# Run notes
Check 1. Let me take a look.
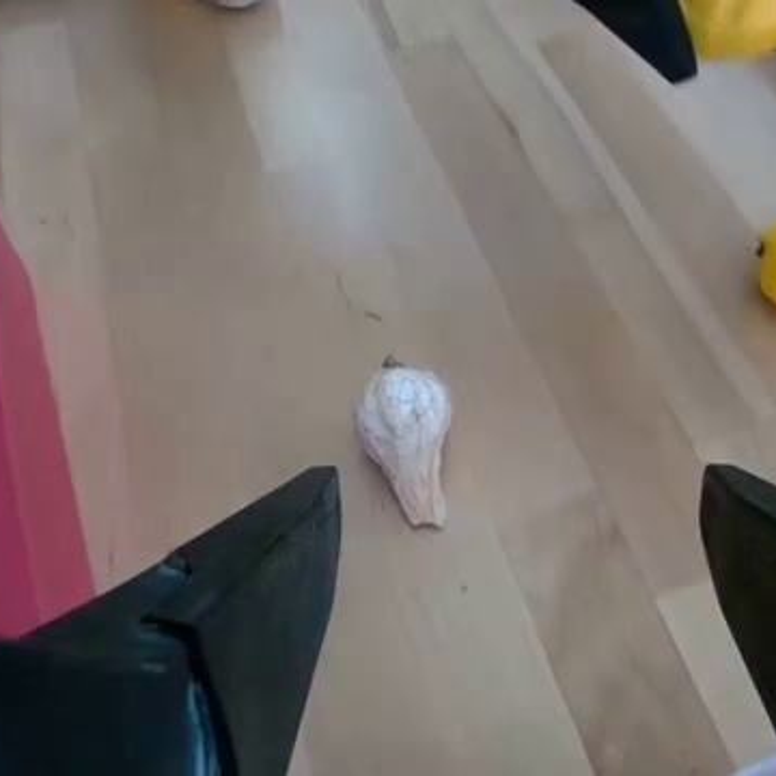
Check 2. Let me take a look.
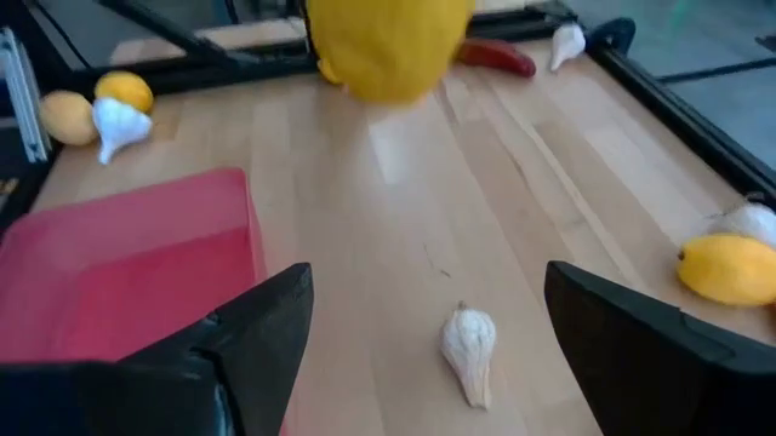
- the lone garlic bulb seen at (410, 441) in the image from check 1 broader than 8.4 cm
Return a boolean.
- False
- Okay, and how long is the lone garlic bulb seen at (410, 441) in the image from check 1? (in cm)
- I'd say 5.6 cm.
